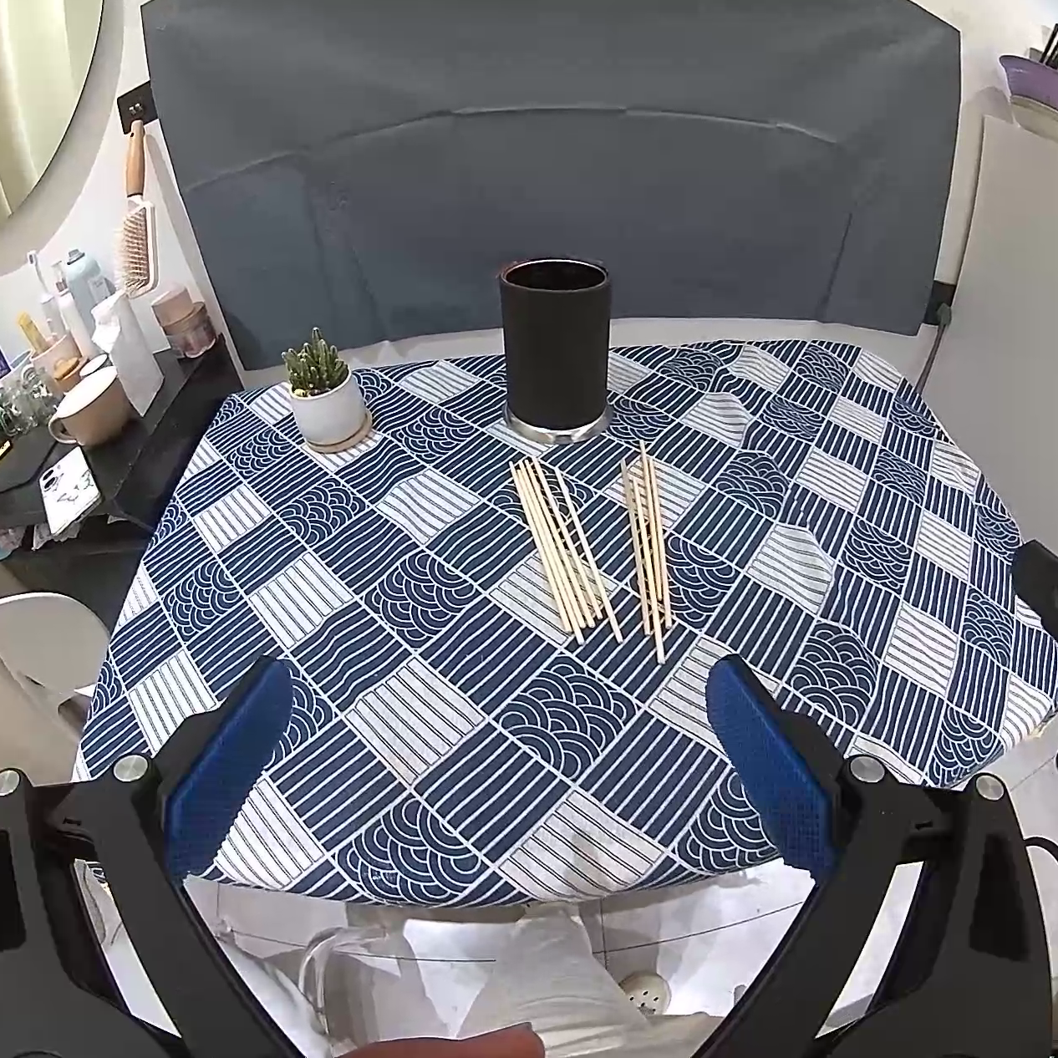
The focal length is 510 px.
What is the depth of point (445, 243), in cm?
59.4
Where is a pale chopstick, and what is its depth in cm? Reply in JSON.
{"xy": [556, 467], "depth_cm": 49.1}
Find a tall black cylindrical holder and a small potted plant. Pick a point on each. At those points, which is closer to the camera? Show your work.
Tall black cylindrical holder: at (556, 301), depth ≈ 41.4 cm
Small potted plant: at (328, 403), depth ≈ 49.3 cm
Comparison: 41.4 < 49.3
Closer: tall black cylindrical holder
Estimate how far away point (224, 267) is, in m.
0.585
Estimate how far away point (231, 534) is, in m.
0.464
